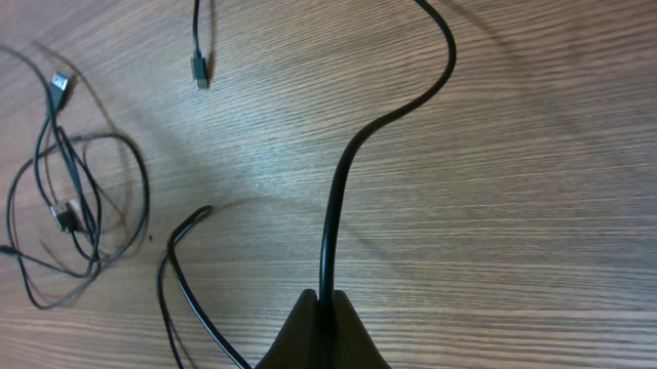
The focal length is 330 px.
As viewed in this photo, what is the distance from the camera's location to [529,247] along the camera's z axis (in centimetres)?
18.1

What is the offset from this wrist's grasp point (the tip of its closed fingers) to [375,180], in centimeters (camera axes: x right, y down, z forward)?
(3.2, -3.7, 11.7)

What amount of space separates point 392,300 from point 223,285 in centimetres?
13.8

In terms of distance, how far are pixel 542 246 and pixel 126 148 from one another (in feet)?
1.074

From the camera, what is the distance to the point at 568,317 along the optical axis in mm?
177

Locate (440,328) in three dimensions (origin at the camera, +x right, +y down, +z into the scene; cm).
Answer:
(7.1, 8.9, 20.4)

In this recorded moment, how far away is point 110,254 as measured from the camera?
1.057ft

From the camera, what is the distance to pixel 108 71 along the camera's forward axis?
0.300 metres

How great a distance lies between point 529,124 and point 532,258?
0.240ft

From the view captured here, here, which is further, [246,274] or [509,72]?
[246,274]

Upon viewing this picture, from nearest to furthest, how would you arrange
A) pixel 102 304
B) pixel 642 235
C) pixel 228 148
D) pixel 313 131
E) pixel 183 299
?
1. pixel 642 235
2. pixel 313 131
3. pixel 228 148
4. pixel 183 299
5. pixel 102 304

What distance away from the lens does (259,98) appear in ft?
0.787

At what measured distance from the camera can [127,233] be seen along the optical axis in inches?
12.16

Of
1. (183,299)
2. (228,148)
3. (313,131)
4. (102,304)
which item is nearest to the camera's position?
(313,131)

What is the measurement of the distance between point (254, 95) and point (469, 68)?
5.65 inches

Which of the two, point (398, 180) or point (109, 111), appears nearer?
point (398, 180)

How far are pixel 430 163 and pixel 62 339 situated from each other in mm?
440

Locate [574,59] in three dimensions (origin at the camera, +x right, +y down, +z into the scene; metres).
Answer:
(0.125, -0.062, 0.166)

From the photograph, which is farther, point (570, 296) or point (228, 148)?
point (228, 148)

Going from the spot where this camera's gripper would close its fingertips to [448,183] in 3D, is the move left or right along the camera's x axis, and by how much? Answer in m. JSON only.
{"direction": "right", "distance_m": 0.072}

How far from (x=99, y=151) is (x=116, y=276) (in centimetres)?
12.2

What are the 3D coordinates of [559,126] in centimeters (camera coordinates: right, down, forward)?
(12.1, -3.0, 17.0)

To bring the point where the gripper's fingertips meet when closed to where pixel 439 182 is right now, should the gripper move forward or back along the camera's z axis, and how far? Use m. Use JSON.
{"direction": "forward", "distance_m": 0.102}

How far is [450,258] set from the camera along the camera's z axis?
0.198 m

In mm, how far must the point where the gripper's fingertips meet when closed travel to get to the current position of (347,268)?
133

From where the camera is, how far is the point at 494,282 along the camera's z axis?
0.190 meters

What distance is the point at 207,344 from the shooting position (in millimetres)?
283
